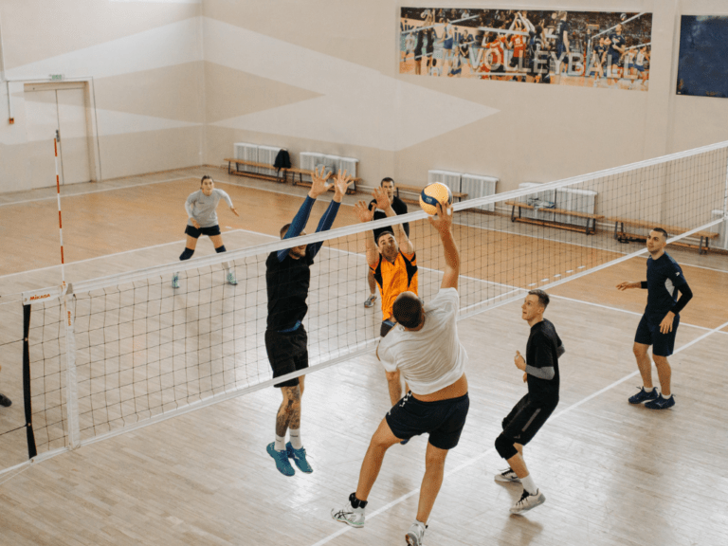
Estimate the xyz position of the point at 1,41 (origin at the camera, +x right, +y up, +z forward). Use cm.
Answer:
(-792, 507, 1848)

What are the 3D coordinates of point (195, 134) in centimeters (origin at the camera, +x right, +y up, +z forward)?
(-453, 374, 2265)

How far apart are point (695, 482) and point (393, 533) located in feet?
8.85

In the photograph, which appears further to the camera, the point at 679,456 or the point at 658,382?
the point at 658,382

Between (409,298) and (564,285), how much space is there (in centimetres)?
831

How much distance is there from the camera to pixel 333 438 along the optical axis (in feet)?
25.7

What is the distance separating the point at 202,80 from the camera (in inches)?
881

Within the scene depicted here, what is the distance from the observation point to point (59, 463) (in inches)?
291

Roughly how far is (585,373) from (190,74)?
15.9 metres

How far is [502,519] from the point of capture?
21.3ft

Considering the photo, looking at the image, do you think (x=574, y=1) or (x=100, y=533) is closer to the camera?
(x=100, y=533)

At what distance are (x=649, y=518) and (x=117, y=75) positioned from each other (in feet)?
58.2

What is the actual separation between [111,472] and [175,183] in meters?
14.2

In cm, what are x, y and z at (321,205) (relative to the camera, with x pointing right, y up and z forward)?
(-95, 153, 1888)

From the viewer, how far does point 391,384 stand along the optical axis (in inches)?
295

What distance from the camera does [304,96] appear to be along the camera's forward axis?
20283mm

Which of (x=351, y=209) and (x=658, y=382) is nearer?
(x=658, y=382)

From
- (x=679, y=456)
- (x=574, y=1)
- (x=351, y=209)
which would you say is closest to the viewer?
(x=679, y=456)

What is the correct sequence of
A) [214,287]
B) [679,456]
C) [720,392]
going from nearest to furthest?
[679,456] → [720,392] → [214,287]

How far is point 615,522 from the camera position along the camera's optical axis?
21.1ft

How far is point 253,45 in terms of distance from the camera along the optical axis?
68.9 ft

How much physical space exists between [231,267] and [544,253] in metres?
5.40

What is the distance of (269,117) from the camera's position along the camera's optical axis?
21.1 meters
